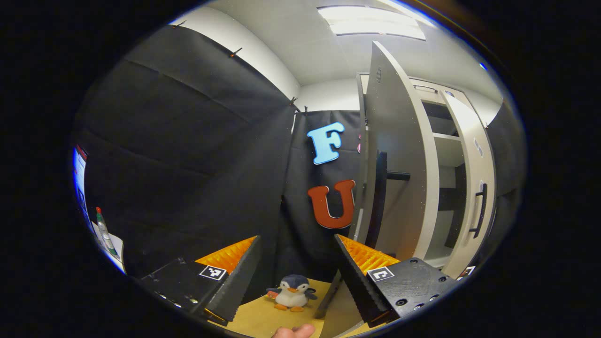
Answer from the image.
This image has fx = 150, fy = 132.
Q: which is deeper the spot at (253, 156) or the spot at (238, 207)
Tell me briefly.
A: It's the spot at (253, 156).
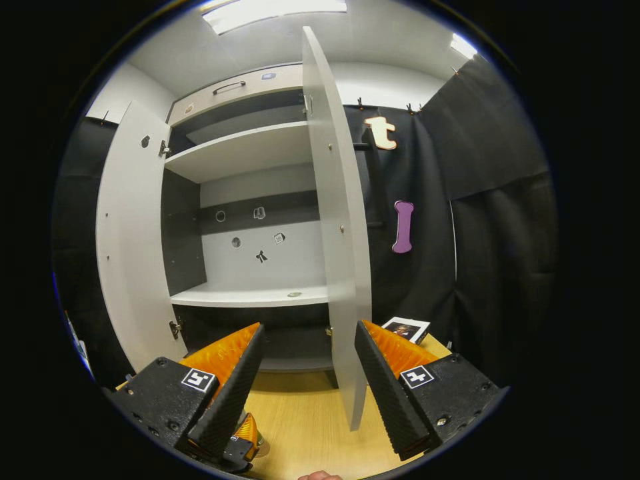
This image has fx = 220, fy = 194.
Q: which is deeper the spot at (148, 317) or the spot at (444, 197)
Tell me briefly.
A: It's the spot at (444, 197).
